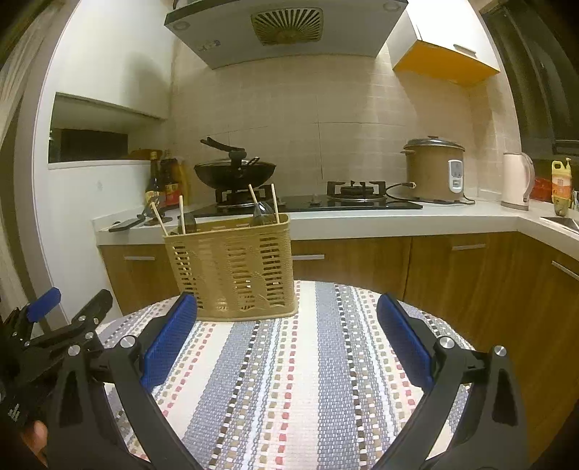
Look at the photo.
Input: Judging from the image, how far is the surface at 307,148 from the surface at 177,228? I need it in cm. Use a full sentence.
Output: Measured point to point, the surface at 307,148 and the surface at 177,228 are 83.6 centimetres apart.
Input: Judging from the image, how far is the surface at 294,59 from the surface at 254,323? I need it in cm. Use a full sentence.
Output: Measured point to point, the surface at 294,59 and the surface at 254,323 are 118.1 centimetres apart.
Input: Judging from the image, how far is the surface at 413,255 from the surface at 216,255? I need it in cm. Use a full sentence.
Output: Measured point to point, the surface at 413,255 and the surface at 216,255 are 47.7 centimetres apart.
Input: How far is the surface at 307,148 from where the picture was taken? I need it in cm. Use a full sentence.
Output: The photo places the surface at 307,148 at a depth of 100.9 centimetres.
Input: distance from camera to the surface at 216,255? I need it in cm. Use a full sentence.
Output: The distance from the camera to the surface at 216,255 comes out to 29.1 centimetres.
Input: Looking at this photo, what's the depth of the surface at 254,323? I need it in cm. Use a full sentence.
Output: In this image, the depth of the surface at 254,323 is roughly 31.4 centimetres.
Input: Compare the depth of the surface at 177,228 and the surface at 413,255. Which is farther? Use a full sentence.
Output: Of the pair the surface at 177,228 and the surface at 413,255, the one farther out is the surface at 413,255.
Input: How far into the scene is the surface at 294,59, counting from the camera? I need it in cm. Use a full sentence.
Output: The photo places the surface at 294,59 at a depth of 87.9 centimetres.
